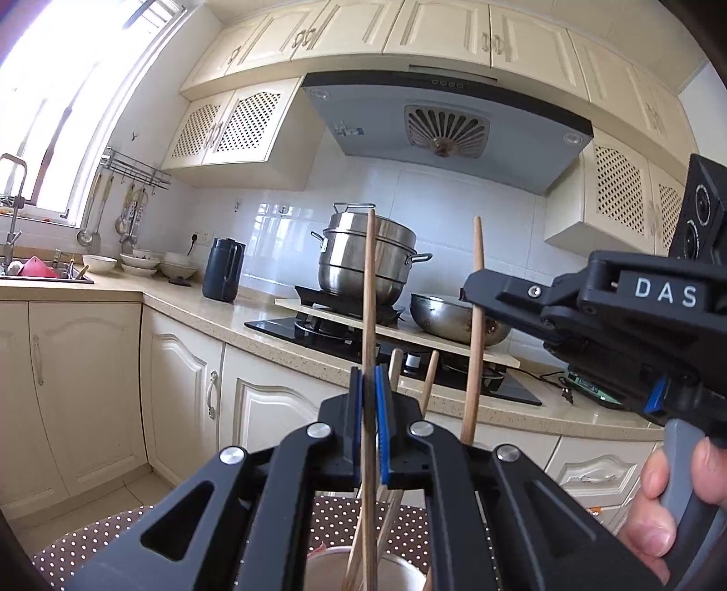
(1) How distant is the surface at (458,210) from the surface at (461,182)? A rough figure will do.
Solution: ~13 cm.
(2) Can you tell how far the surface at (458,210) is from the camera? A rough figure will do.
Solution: ~102 cm.
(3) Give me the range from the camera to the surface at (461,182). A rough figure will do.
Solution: ~101 cm.
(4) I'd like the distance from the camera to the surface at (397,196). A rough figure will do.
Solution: ~108 cm.
